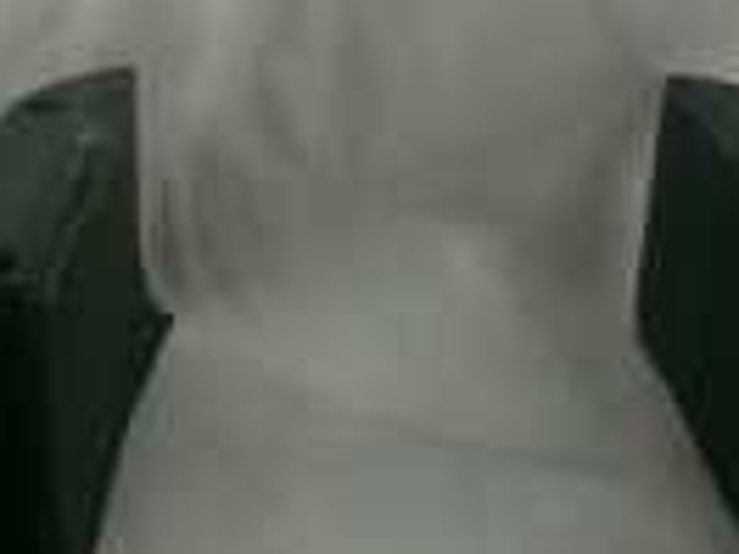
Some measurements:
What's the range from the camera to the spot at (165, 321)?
About 0.111 m.
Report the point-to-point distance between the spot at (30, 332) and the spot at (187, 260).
About 0.037 m.
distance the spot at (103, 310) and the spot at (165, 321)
About 0.022 m.
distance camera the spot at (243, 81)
About 0.116 m.
